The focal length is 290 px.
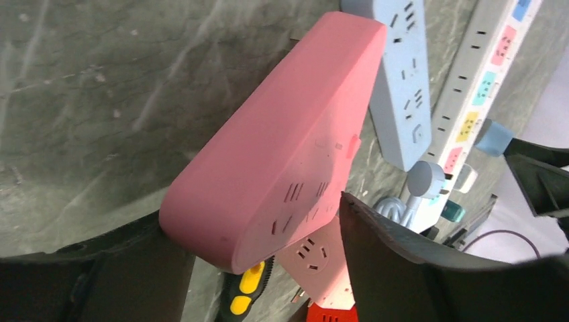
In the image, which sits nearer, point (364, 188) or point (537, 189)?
point (364, 188)

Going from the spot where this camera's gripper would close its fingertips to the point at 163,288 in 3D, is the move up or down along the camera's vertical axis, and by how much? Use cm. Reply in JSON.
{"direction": "down", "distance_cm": 2.6}

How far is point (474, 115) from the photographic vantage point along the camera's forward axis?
0.313 meters

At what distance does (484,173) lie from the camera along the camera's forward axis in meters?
0.589

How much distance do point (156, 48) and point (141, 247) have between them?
3.34 inches

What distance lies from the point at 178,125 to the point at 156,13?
5.0 cm

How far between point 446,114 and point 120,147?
11.94 inches

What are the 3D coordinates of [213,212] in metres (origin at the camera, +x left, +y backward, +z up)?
(0.021, -0.087, -0.015)

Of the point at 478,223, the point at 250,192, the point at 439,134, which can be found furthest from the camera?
the point at 478,223

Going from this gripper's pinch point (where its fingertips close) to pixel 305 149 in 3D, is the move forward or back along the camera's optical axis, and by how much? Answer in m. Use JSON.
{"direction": "back", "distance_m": 0.043}

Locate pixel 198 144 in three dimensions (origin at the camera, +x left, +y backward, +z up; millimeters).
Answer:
(46, -156, 10)

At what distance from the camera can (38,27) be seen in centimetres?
9.9

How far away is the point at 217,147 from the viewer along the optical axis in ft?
0.326

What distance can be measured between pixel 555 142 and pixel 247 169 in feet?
2.783

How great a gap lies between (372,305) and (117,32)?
138 mm

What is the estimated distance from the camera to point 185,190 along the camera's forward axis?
91mm

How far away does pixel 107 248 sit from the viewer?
7.5cm

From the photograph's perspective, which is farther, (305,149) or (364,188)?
(364,188)

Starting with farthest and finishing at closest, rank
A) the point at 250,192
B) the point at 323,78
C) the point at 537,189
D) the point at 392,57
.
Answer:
1. the point at 537,189
2. the point at 392,57
3. the point at 323,78
4. the point at 250,192

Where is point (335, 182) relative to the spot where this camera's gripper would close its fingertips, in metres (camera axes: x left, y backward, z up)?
(-0.036, -0.015, 0.006)

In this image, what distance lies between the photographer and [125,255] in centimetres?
7.6

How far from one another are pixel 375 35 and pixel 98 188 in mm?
144

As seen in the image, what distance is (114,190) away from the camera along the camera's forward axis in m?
0.139

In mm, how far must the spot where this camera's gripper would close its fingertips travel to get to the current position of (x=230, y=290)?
91

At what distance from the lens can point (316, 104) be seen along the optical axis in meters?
0.108

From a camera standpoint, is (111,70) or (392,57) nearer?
(111,70)

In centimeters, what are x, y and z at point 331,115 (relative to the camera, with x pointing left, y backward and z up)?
(-1.9, -11.6, 1.9)
